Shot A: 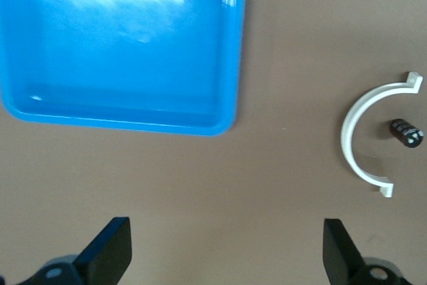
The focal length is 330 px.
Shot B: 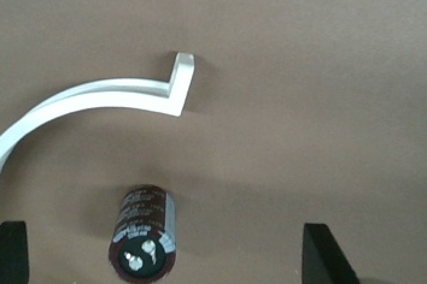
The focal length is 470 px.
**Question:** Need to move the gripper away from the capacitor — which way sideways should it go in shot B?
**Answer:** Right.

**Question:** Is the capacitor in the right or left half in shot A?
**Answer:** Right.

